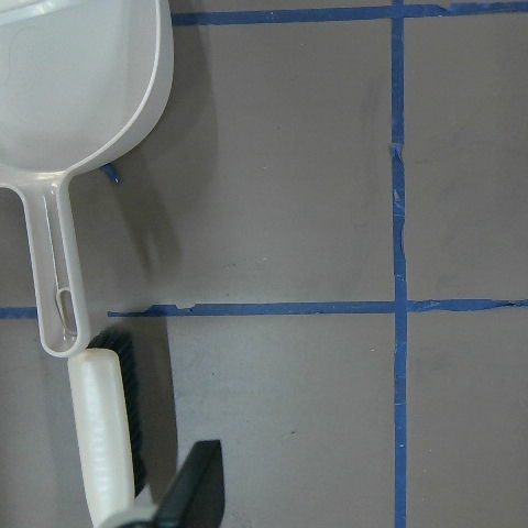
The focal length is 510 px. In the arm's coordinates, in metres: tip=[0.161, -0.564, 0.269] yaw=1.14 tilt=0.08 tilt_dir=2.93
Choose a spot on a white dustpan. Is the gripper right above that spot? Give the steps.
White dustpan: pixel (78, 70)
Where the gripper would land: (357, 320)
Error right in the picture: about -0.224 m
Error up in the picture: about 0.211 m
Picture right, in the arm's axes = (cos(yaw), sin(yaw)) = (cos(1.14), sin(1.14)) = (0.418, 0.909)
Picture up, in the arm's axes = (-sin(yaw), cos(yaw)) = (-0.909, 0.418)
Move = error right * picture right + error up * picture up = -0.224 * (0.418, 0.909) + 0.211 * (-0.909, 0.418) = (-0.285, -0.115) m
New position = tip + move = (0.161, -0.564) + (-0.285, -0.115) = (-0.124, -0.679) m
Distance to move = sqrt((-0.285)^2 + (-0.115)^2) = 0.307 m
Lined up (within 0.02 m)? 0.307 >= 0.02, so no
